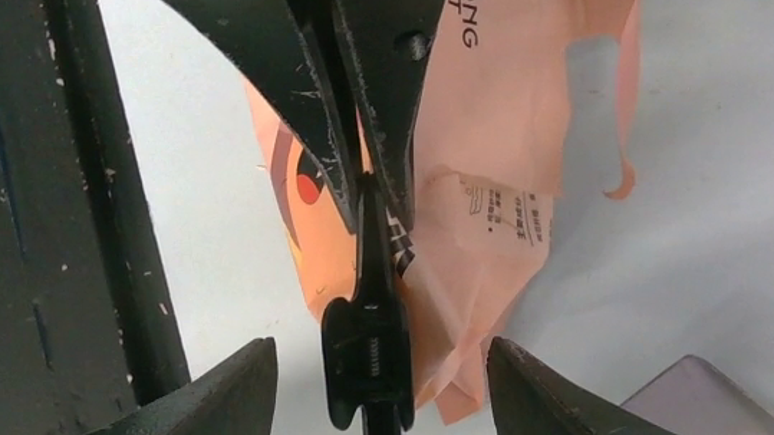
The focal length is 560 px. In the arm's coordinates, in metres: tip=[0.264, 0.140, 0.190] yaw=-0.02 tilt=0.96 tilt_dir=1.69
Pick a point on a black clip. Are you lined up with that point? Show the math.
Black clip: at (368, 372)
Spot straight below the gripper: (385, 351)
Gap right in the picture ≈ -0.005 m
Gap up in the picture ≈ -0.006 m
Picture right, in the arm's axes = (cos(yaw), sin(yaw)) = (cos(-0.02), sin(-0.02)) = (1.000, -0.020)
Picture up, in the arm's axes = (-sin(yaw), cos(yaw)) = (0.020, 1.000)
Move = gap right × picture right + gap up × picture up = -0.005 × (1.000, -0.020) + (-0.006) × (0.020, 1.000) = (-0.005, -0.006) m
New position = tip + move = (0.264, 0.140) + (-0.005, -0.006) = (0.259, 0.134) m
Distance to move = √((-0.005)² + (-0.006)²) = 0.008 m
Lined up (within 0.02 m)? 0.008 < 0.02, so yes
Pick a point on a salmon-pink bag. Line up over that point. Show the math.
Salmon-pink bag: at (516, 141)
Spot straight below the gripper: (385, 351)
Gap right in the picture ≈ 0.039 m
Gap up in the picture ≈ 0.081 m
Picture right, in the arm's axes = (cos(yaw), sin(yaw)) = (cos(-0.02), sin(-0.02)) = (1.000, -0.020)
Picture up, in the arm's axes = (-sin(yaw), cos(yaw)) = (0.020, 1.000)
Move = gap right × picture right + gap up × picture up = 0.039 × (1.000, -0.020) + 0.081 × (0.020, 1.000) = (0.041, 0.080) m
New position = tip + move = (0.264, 0.140) + (0.041, 0.080) = (0.305, 0.220) m
Distance to move = √(0.041² + 0.080²) = 0.090 m
Lined up to begin with (within 0.02 m)? 0.090 ≥ 0.02, so no
